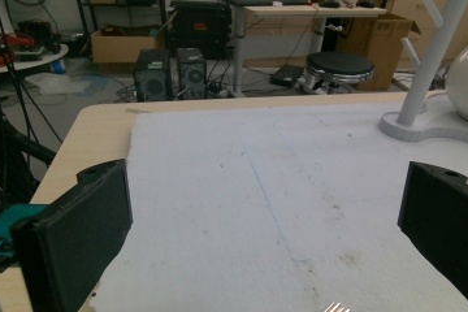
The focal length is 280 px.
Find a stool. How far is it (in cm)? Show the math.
Position in the image: (338, 68)
Endpoints: (310, 72), (372, 72)
Apparent size = 372 - 310 = 62 px
Real size ~ 27.1 cm
Depth = focal length * real size / apparent size = 280 * 27.1 / 62 = 122.4 cm
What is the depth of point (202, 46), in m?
2.68
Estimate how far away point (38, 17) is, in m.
2.54
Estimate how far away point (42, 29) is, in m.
2.52
